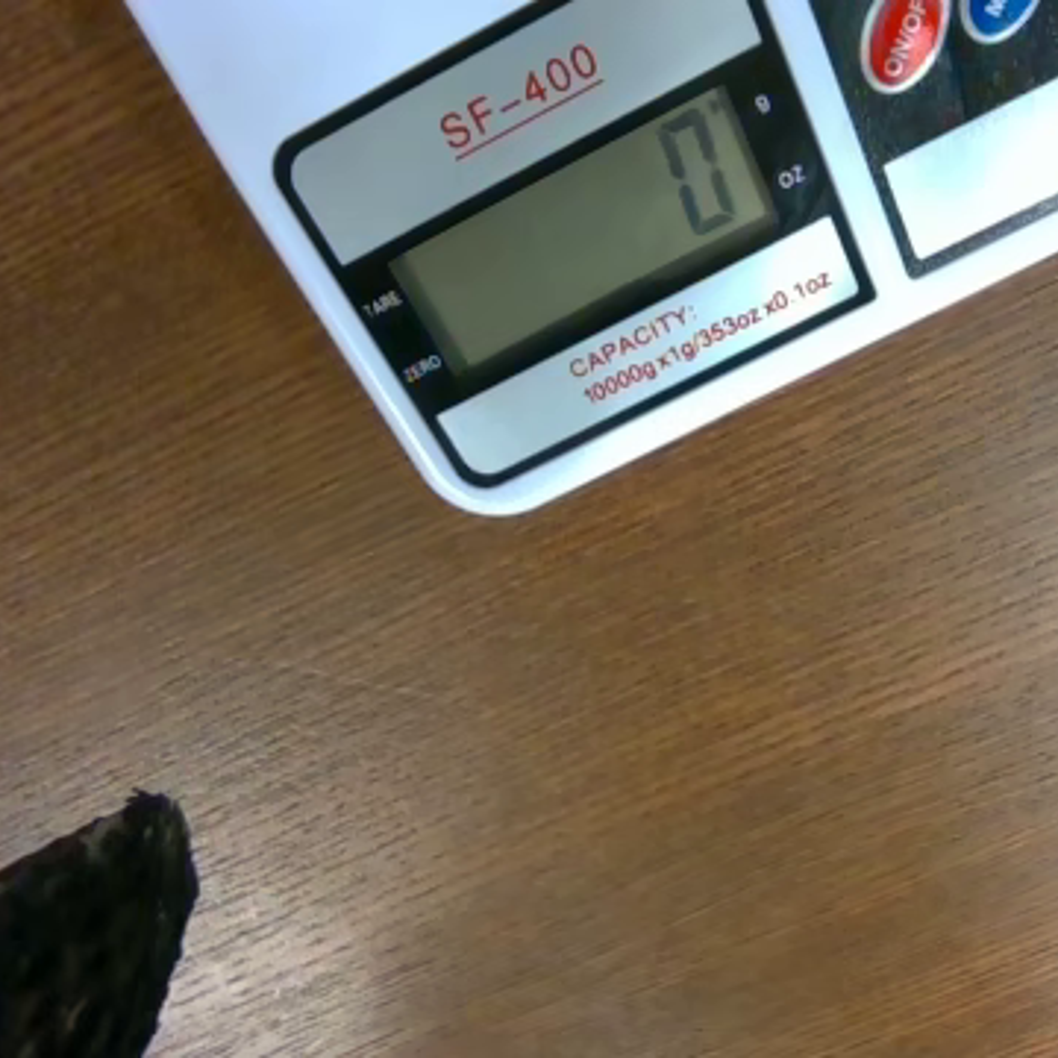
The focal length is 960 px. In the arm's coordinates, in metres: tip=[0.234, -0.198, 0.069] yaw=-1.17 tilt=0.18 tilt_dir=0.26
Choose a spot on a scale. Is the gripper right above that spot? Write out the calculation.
Scale: pixel (612, 204)
Where the gripper would land: (641, 593)
Error right in the image ≈ -0.004 m
Error up in the image ≈ 0.066 m
Image right, in the arm's axes = (cos(yaw), sin(yaw)) = (cos(-1.17), sin(-1.17)) = (0.390, -0.921)
Image up, in the arm's axes = (-sin(yaw), cos(yaw)) = (0.921, 0.390)
Move = error right × image right + error up × image up = -0.004 × (0.390, -0.921) + 0.066 × (0.921, 0.390) = (0.059, 0.029) m
Goal = tip + move = (0.234, -0.198) + (0.059, 0.029) = (0.293, -0.169) m
Distance to move = √(0.059² + 0.029²) = 0.066 m
Lined up (within 0.02 m)? 0.066 ≥ 0.02, so no
